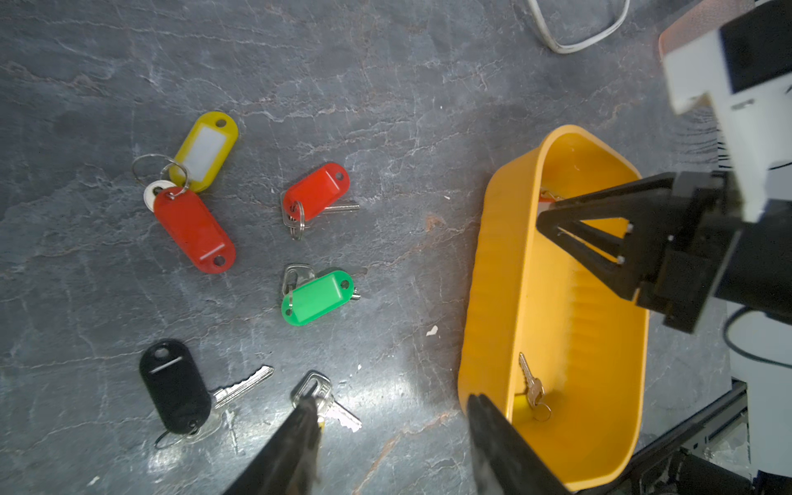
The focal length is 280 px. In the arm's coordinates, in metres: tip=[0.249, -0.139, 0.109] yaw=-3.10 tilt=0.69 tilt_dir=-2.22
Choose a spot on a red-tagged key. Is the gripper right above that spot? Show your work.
Red-tagged key: at (182, 213)
Spot straight below the gripper: (322, 336)
Error right in the image ≈ -0.076 m
Error up in the image ≈ 0.071 m
Image right, in the arm's axes = (cos(yaw), sin(yaw)) = (cos(-3.10), sin(-3.10)) = (-0.999, -0.042)
Image up, in the arm's axes = (-sin(yaw), cos(yaw)) = (0.042, -0.999)
Move = error right × image right + error up × image up = -0.076 × (-0.999, -0.042) + 0.071 × (0.042, -0.999) = (0.079, -0.068) m
Target = tip + move = (0.249, -0.139) + (0.079, -0.068) = (0.328, -0.207) m
Length of the move = √(0.079² + (-0.068)²) = 0.104 m
Lined up (within 0.02 m)? 0.104 ≥ 0.02, so no
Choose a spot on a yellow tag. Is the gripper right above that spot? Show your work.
Yellow tag: at (204, 150)
Spot straight below the gripper: (322, 336)
Error right in the image ≈ -0.068 m
Error up in the image ≈ 0.106 m
Image right, in the arm's axes = (cos(yaw), sin(yaw)) = (cos(-3.10), sin(-3.10)) = (-0.999, -0.042)
Image up, in the arm's axes = (-sin(yaw), cos(yaw)) = (0.042, -0.999)
Move = error right × image right + error up × image up = -0.068 × (-0.999, -0.042) + 0.106 × (0.042, -0.999) = (0.072, -0.103) m
Target = tip + move = (0.249, -0.139) + (0.072, -0.103) = (0.321, -0.242) m
Length of the move = √(0.072² + (-0.103)²) = 0.126 m
Lined up (within 0.02 m)? 0.126 ≥ 0.02, so no
